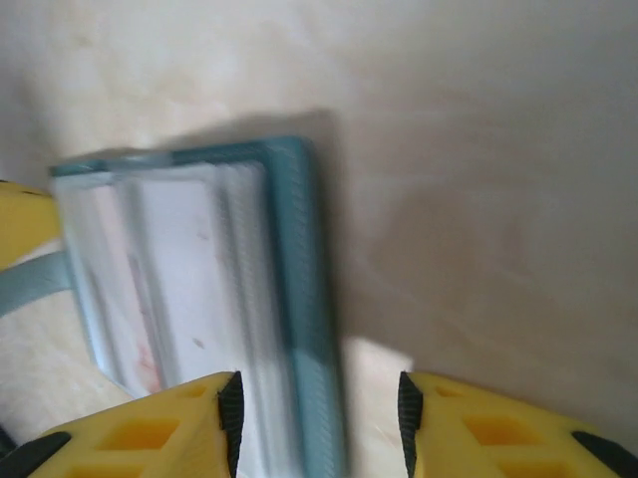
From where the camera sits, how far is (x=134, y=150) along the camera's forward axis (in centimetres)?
14.1

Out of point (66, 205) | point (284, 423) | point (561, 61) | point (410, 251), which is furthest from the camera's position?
point (66, 205)

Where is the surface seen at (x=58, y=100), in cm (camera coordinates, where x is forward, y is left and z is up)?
(16.8, 11.3, 6.2)

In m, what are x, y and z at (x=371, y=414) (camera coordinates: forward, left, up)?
(0.103, -0.014, -0.045)

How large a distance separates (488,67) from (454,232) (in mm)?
31

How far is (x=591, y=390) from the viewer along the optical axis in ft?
0.230

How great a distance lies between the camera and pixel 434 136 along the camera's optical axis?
0.076 meters

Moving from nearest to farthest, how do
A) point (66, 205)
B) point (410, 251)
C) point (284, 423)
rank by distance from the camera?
point (410, 251) < point (284, 423) < point (66, 205)

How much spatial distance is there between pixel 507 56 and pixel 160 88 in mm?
102

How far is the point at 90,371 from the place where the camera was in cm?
22.6

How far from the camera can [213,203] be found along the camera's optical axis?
3.99 inches

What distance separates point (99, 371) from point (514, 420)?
21.9 cm

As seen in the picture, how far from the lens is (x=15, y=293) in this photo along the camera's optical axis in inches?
7.45

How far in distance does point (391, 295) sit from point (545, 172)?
1.60 inches

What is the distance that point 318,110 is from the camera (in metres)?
0.090

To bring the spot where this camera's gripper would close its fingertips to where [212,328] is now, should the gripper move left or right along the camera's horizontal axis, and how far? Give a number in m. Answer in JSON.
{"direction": "left", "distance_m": 0.032}

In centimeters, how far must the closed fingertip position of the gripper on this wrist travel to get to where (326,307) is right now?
2.1

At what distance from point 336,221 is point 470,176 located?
0.033 m

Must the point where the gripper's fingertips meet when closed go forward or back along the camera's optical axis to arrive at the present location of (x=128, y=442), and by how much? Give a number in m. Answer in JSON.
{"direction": "back", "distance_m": 0.023}

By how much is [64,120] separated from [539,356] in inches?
7.66

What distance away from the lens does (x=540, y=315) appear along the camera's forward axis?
0.237 feet

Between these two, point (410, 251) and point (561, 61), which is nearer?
point (561, 61)

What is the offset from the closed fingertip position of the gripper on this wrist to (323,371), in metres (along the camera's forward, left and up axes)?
(0.011, -0.001, 0.001)

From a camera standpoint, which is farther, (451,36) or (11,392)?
(11,392)

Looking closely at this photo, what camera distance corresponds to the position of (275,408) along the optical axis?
110mm

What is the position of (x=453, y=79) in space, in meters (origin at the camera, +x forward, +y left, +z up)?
(0.071, -0.025, 0.030)

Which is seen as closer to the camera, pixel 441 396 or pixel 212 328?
pixel 441 396
